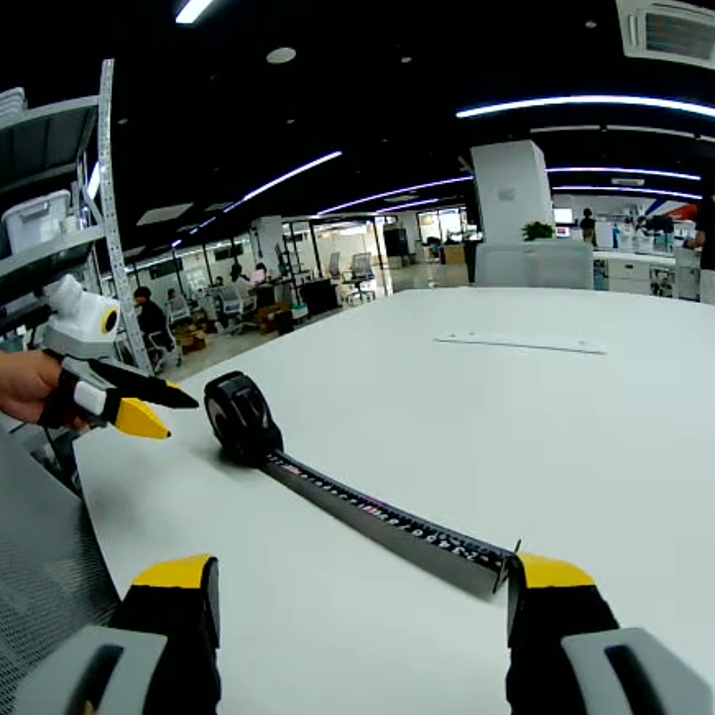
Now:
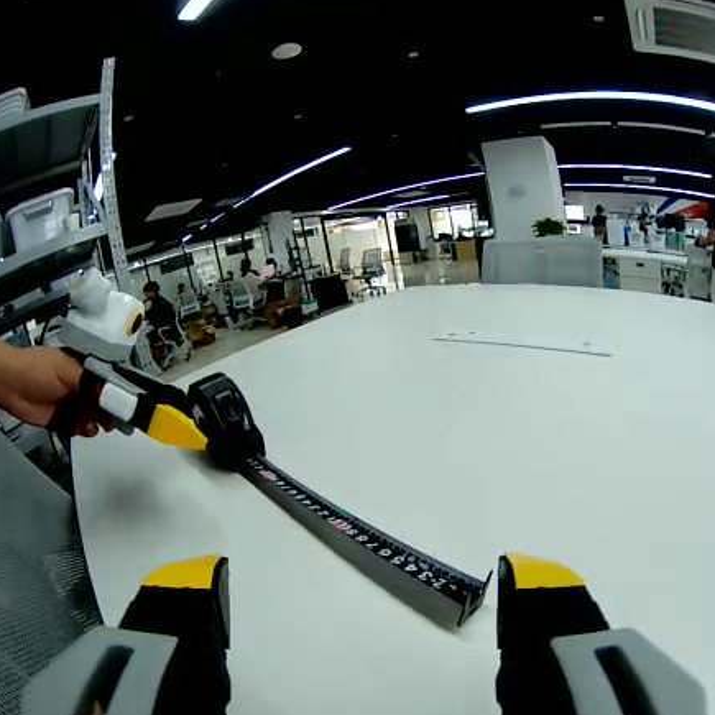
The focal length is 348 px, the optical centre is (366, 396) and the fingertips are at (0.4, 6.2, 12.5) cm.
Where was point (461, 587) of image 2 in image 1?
[492, 558]
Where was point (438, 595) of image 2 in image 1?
[473, 566]
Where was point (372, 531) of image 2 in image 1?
[402, 515]
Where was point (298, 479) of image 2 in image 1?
[320, 471]
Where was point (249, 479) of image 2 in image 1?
[269, 473]
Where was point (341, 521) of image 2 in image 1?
[370, 508]
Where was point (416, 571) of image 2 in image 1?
[449, 546]
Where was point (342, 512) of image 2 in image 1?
[370, 499]
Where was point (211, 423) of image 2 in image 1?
[231, 420]
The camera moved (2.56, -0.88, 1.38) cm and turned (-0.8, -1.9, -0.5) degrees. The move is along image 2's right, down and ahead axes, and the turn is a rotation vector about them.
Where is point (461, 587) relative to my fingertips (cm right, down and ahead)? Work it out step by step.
Match in image 1: (492, 558)
Lens distortion: too large to triangulate
Estimated depth ~ 14.8 cm
Right of the camera ~ 4.7 cm
Down from the camera ~ 9.3 cm
From the fingertips = (right, down, depth) - fingertips = (4.7, 9.3, 14.8) - (0.4, 6.2, 12.5) = (4.3, 3.1, 2.3) cm
Between the fingers? no
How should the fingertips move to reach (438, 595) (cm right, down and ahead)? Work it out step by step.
Match in image 1: (473, 566)
Lens distortion: too large to triangulate
Estimated depth ~ 14.7 cm
Right of the camera ~ 3.5 cm
Down from the camera ~ 9.7 cm
From the fingertips = (right, down, depth) - fingertips = (3.5, 9.7, 14.7) - (0.4, 6.2, 12.5) = (3.1, 3.5, 2.2) cm
Between the fingers? no
